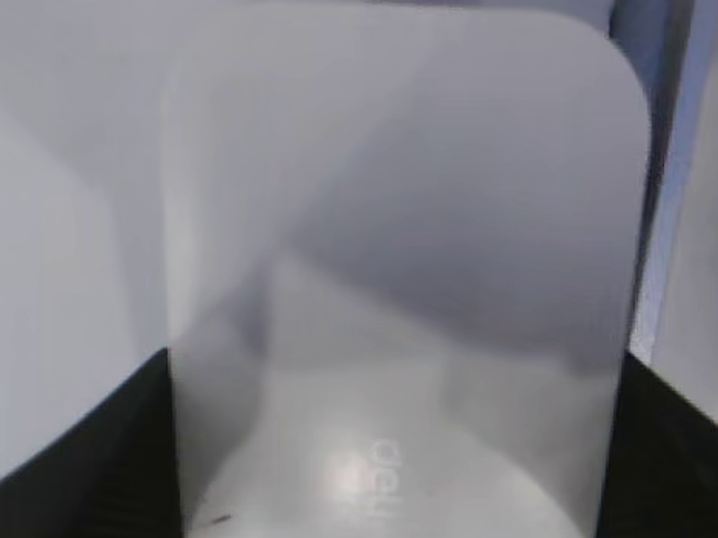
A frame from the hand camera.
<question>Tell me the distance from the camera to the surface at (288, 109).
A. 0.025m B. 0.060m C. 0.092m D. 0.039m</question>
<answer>C. 0.092m</answer>
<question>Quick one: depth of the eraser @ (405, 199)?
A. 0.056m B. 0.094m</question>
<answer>B. 0.094m</answer>
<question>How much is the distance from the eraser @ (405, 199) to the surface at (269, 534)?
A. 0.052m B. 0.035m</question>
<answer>A. 0.052m</answer>
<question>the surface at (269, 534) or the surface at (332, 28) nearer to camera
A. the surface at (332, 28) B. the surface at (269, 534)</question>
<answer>A. the surface at (332, 28)</answer>
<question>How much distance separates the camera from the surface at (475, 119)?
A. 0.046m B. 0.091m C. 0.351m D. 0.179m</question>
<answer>B. 0.091m</answer>
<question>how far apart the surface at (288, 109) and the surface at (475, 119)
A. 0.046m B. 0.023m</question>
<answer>B. 0.023m</answer>
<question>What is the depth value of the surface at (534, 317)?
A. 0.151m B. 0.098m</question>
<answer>B. 0.098m</answer>
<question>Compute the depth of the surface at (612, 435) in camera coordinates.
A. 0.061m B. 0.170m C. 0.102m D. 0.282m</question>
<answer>C. 0.102m</answer>
